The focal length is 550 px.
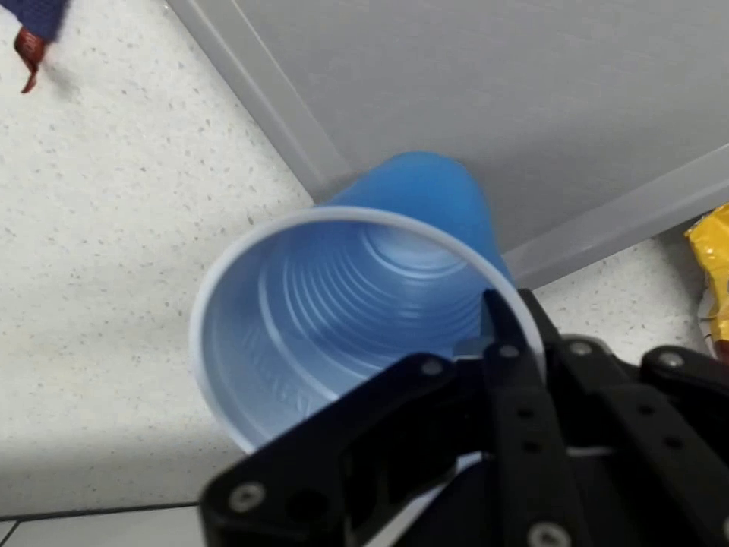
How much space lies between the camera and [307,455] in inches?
3.72

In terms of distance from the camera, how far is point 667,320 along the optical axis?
0.308m

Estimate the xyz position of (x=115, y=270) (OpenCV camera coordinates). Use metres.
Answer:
(-0.149, -0.002, 0.349)

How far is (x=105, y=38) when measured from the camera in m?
0.278

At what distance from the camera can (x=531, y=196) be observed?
0.922ft

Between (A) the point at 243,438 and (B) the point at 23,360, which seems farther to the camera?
(B) the point at 23,360

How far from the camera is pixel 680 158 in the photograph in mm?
259

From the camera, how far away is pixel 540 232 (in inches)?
11.43

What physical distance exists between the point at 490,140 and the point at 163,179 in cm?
17.7

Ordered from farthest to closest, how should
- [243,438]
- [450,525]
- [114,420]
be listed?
[114,420], [243,438], [450,525]

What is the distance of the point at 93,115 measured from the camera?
0.982 feet

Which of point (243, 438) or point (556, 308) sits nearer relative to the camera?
point (243, 438)

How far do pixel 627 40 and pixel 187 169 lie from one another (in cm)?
22.8

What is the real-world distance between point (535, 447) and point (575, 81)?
21.4cm

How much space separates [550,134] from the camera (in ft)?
0.865

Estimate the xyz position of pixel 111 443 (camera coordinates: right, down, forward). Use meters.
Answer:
(-0.186, 0.126, 0.429)

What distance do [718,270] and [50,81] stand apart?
1.144ft
